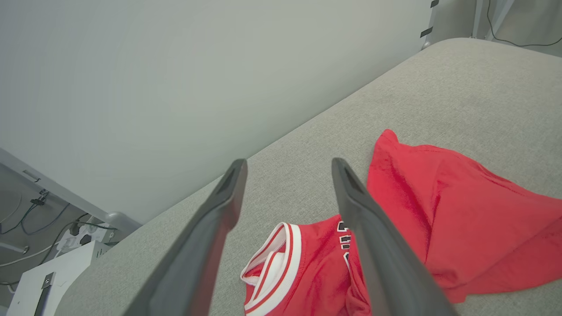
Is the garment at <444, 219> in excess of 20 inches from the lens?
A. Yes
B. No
B. No

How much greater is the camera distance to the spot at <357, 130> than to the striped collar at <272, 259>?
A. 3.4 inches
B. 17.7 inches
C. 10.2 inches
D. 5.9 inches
D. 5.9 inches

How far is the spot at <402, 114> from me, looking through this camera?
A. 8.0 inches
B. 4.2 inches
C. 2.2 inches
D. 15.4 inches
D. 15.4 inches

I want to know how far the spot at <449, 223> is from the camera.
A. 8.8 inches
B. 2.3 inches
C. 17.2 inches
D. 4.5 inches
A. 8.8 inches

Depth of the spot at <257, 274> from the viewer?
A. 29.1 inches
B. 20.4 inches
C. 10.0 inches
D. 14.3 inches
C. 10.0 inches

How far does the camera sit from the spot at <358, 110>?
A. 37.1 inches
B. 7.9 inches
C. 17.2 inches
C. 17.2 inches

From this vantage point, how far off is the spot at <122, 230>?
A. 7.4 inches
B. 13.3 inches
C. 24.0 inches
C. 24.0 inches

